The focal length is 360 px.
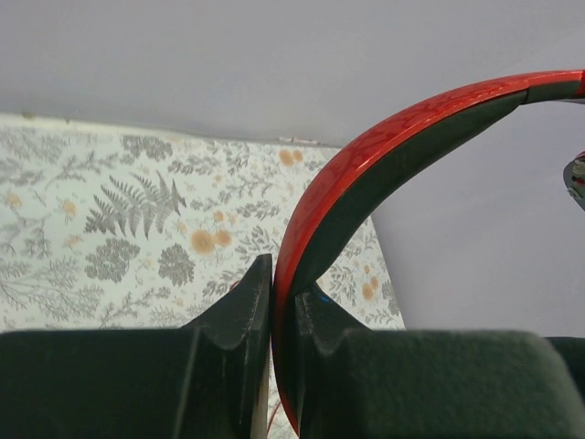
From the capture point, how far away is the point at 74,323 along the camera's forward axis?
42.2 cm

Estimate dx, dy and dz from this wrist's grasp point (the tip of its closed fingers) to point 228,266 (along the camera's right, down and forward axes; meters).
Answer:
(-0.092, 0.054, 0.444)

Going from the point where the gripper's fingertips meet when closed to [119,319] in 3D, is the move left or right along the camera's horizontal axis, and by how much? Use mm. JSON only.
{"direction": "left", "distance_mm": 212}

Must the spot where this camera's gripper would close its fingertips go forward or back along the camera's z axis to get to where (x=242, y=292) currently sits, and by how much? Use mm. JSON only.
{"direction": "back", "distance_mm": 45}

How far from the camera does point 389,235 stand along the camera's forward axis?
0.94 m

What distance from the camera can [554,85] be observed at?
10.1 centimetres

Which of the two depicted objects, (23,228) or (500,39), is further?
(500,39)

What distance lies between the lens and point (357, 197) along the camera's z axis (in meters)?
0.10

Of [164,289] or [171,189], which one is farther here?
[171,189]

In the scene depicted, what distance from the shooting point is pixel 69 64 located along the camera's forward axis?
409 mm

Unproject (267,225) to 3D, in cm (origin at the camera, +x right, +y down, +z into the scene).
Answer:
(-3.4, 0.5, 67.7)

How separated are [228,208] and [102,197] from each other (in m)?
0.21

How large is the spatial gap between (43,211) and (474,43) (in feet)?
2.39

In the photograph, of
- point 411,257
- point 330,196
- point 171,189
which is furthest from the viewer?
point 411,257

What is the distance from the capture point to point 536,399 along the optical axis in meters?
0.03

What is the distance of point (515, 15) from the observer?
580 millimetres

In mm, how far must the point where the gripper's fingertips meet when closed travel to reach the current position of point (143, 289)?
397

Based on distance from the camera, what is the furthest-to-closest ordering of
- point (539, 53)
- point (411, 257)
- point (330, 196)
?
point (411, 257), point (539, 53), point (330, 196)

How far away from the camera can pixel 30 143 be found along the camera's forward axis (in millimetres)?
446

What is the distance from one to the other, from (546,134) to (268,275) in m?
0.80

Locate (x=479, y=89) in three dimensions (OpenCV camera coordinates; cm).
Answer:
(5.5, -3.8, 10.1)

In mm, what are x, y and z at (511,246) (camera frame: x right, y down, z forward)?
(483, 50, 758)

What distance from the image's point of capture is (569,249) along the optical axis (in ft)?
2.27

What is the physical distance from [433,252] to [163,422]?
91.9cm

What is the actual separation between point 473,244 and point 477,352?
878 millimetres

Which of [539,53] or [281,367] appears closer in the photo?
[281,367]

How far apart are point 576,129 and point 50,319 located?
2.981ft
